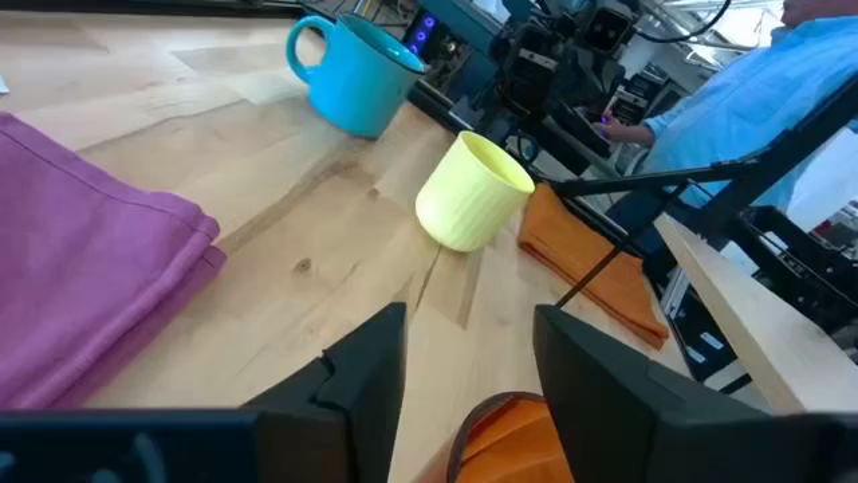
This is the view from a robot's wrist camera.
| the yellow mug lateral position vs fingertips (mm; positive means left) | -29 |
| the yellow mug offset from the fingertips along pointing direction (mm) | 284 |
